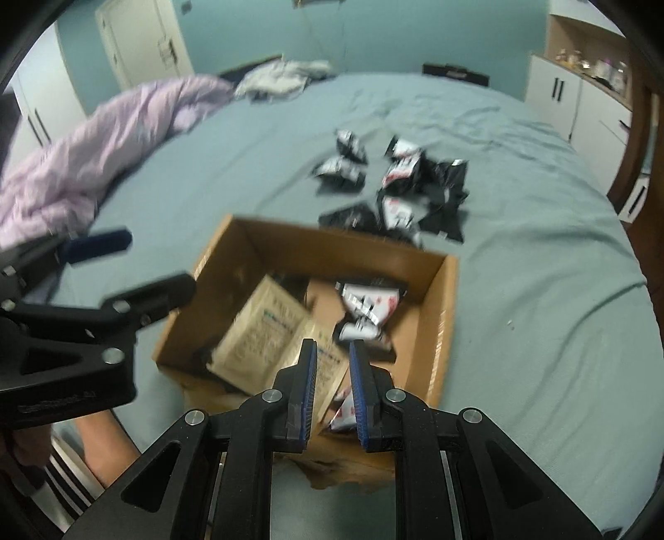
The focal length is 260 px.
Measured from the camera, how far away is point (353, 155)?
12.96 inches

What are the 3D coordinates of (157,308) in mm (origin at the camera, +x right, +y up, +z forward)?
(-78, -12, 94)

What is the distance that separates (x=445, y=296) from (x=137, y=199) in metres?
0.566

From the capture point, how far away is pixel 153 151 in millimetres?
531

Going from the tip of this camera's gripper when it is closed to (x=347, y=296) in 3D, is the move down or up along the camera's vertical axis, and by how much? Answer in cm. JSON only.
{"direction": "up", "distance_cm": 2.6}

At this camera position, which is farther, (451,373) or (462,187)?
(462,187)

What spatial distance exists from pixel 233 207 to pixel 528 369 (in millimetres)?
386

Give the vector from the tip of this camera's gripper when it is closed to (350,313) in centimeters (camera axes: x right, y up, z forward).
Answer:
(1.3, 1.2, 7.1)

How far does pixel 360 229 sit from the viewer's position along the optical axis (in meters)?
0.239

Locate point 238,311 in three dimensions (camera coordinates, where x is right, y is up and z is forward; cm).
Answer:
(-8.7, -2.7, 22.4)

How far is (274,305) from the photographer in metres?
0.185

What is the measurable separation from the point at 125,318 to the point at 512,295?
29.1 cm

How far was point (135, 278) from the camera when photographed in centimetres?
27.8

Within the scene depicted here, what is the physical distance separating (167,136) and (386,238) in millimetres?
744

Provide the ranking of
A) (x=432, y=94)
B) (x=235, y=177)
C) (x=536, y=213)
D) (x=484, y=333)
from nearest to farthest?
(x=484, y=333)
(x=536, y=213)
(x=235, y=177)
(x=432, y=94)

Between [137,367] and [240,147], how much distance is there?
415 mm

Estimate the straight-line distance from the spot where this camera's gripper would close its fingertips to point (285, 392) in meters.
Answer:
0.052

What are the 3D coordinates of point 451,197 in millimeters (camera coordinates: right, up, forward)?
(128, 90, 243)

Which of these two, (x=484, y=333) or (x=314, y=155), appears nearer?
(x=484, y=333)

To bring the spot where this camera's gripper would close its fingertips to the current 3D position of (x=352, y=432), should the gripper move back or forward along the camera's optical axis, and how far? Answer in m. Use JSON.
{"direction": "forward", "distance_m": 0.020}

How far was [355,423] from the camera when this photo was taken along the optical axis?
14.8 cm

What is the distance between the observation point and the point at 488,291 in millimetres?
215

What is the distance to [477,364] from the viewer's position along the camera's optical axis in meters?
0.184

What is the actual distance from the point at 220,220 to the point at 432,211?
26.1 cm

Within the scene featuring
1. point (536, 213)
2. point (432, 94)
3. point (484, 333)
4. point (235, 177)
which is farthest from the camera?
point (432, 94)

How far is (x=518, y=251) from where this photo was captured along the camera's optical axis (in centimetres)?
23.1

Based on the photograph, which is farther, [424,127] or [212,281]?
[424,127]
